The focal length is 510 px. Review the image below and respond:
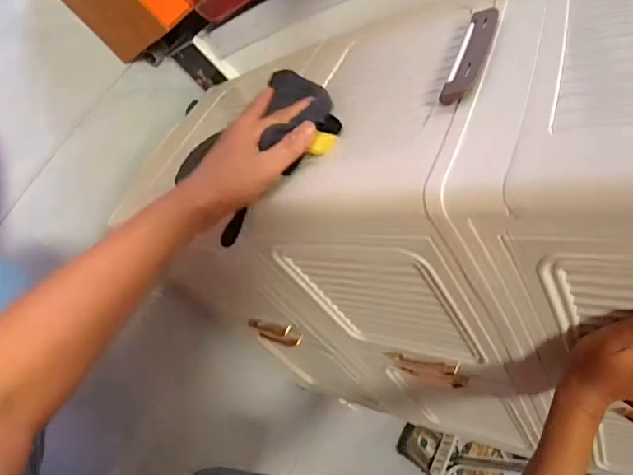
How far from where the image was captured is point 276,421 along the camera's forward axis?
1.002 metres

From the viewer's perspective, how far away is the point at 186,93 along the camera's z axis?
855 mm

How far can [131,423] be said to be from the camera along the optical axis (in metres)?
0.793

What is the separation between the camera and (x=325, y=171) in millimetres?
426

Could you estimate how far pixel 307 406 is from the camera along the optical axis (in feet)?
3.471

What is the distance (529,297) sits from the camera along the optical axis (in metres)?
0.346

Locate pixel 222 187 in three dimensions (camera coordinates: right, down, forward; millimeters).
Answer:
(-75, -40, 403)

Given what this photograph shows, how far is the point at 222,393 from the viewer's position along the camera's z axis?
90.1 centimetres

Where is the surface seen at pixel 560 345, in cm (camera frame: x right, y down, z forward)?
(20.1, 8.0, 36.9)

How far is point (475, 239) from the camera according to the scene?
31.8 cm

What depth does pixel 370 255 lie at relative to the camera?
0.412 m
